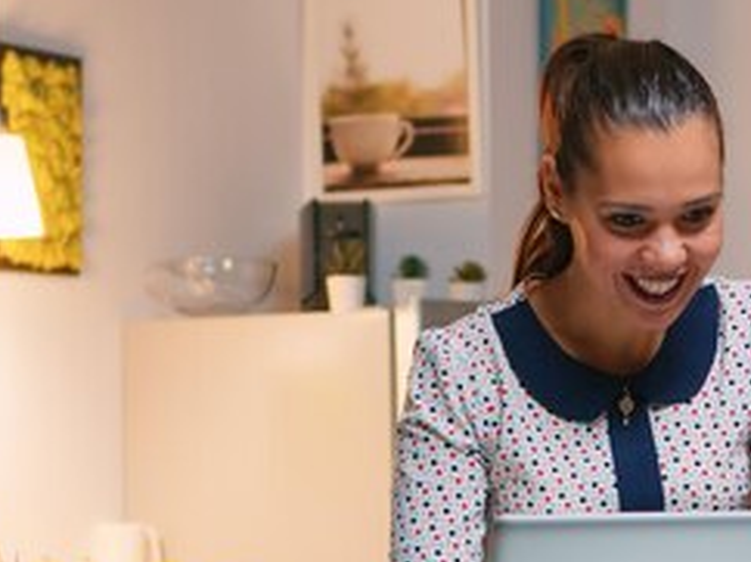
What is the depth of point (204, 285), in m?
5.289
